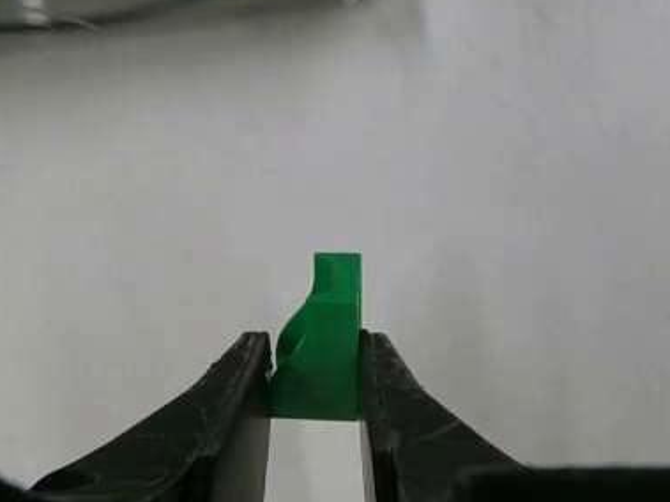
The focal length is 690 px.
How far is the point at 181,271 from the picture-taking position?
253 mm

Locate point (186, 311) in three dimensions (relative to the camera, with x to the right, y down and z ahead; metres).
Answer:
(-0.055, 0.023, 0.256)

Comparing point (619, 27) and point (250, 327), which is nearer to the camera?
point (619, 27)

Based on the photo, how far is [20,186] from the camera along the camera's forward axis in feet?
0.853

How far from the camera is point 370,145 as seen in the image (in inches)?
9.06

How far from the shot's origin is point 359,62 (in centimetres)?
22.6

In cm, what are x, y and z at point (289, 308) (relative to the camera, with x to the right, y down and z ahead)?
(-1.6, 2.1, 24.7)

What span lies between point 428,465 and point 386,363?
0.044 meters

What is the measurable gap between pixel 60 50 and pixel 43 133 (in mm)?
31

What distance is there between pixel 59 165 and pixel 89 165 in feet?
0.040

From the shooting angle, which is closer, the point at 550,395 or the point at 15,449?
the point at 550,395

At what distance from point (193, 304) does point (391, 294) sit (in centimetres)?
7.4

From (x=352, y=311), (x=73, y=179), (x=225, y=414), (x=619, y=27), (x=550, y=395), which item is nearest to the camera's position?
(x=225, y=414)

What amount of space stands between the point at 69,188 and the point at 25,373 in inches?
3.15

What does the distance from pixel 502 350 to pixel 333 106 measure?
0.328 feet

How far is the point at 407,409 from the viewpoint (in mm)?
98

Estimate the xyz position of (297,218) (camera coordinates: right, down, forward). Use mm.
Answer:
(-13, -11, 240)

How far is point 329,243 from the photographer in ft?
0.786

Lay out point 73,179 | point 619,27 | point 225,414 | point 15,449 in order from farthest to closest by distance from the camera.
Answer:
1. point 15,449
2. point 73,179
3. point 619,27
4. point 225,414

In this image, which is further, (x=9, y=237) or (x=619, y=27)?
(x=9, y=237)

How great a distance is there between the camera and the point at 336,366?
5.28 inches

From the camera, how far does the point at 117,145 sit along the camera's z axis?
0.815ft

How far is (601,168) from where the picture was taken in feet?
0.711
